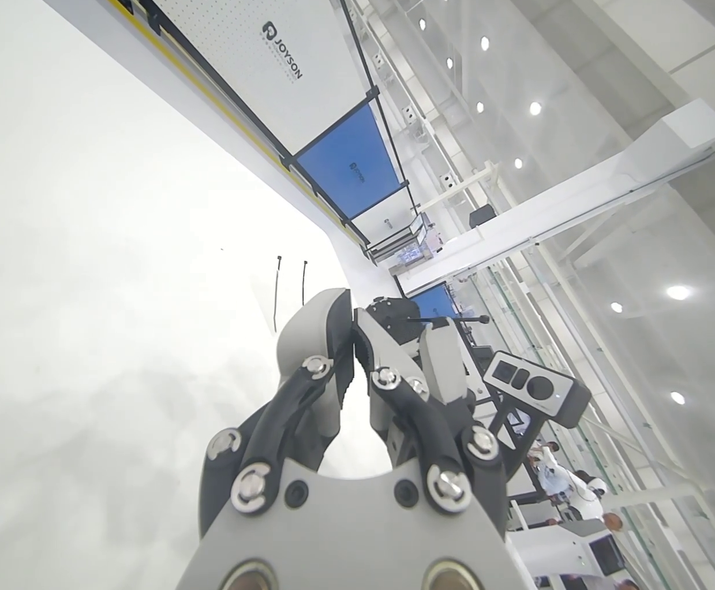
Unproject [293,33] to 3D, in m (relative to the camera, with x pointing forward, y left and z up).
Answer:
(1.644, 0.396, 1.604)

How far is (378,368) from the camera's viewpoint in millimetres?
93

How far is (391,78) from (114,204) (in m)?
5.742

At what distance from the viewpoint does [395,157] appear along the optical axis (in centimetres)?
294.6

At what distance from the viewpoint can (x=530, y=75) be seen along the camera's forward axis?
3500mm

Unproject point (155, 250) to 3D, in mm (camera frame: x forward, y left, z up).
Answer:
(230, 182, 40)

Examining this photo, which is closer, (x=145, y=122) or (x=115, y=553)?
(x=115, y=553)

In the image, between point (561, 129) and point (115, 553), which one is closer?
point (115, 553)

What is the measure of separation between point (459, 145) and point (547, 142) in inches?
60.29

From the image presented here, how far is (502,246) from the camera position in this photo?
134.07 inches

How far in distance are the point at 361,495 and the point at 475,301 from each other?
5.394 m

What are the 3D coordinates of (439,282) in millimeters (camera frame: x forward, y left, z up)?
(4204, -1314, 190)

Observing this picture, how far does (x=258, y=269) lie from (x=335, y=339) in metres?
0.296

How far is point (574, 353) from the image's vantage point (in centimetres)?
438.3

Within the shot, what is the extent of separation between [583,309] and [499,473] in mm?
5380

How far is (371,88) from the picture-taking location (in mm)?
2162

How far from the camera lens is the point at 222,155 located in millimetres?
408

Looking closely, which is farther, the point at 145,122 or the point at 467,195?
the point at 467,195

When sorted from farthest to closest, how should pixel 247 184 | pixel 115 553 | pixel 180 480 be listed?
pixel 247 184 → pixel 180 480 → pixel 115 553

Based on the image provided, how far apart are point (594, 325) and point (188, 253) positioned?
5459 mm

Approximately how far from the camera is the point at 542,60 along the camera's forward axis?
325.3cm

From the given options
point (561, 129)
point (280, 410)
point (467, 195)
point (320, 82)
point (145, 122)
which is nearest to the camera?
point (280, 410)

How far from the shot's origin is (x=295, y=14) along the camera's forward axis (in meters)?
1.566
